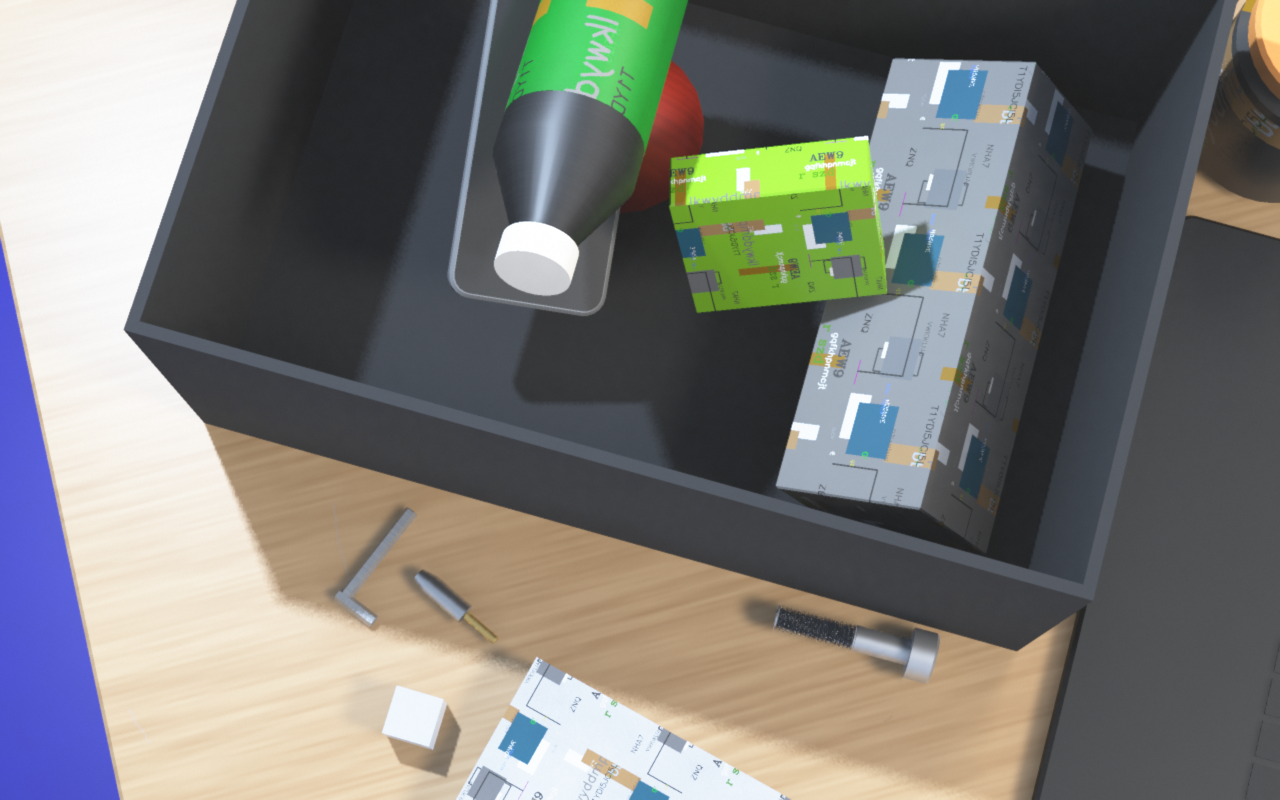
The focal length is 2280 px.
The bolt @ (869,641) appears at a camera distance of 99.9 centimeters.
The plug @ (450,602) lies at roughly 100.9 centimeters from the camera.
Along the camera's viewing axis, the surface at (719,730) is 100.8 centimeters out.
The photo places the box @ (948,306) at a depth of 95.5 centimeters.
